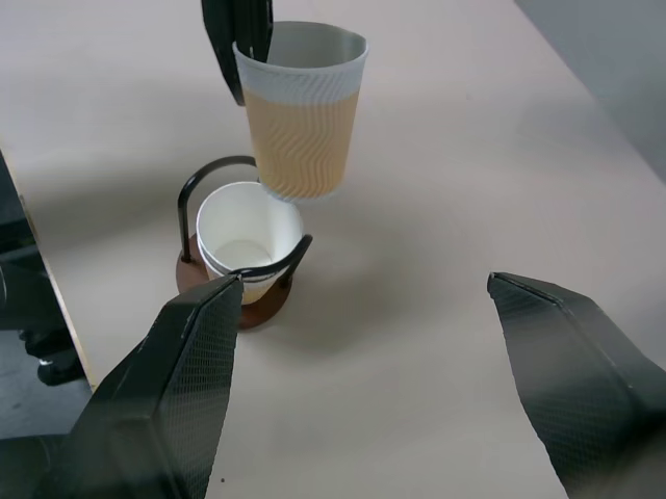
**the paper cup at pixel (302, 96) how wide
Report lengths in m. Answer in a sentence.**
The paper cup at pixel (302, 96) is approximately 0.058 metres in width.

**Let me know the length of the paper cup at pixel (302, 96). Report lengths in m. Answer in a sentence.**
Tip to tip, the paper cup at pixel (302, 96) measures about 0.096 metres.

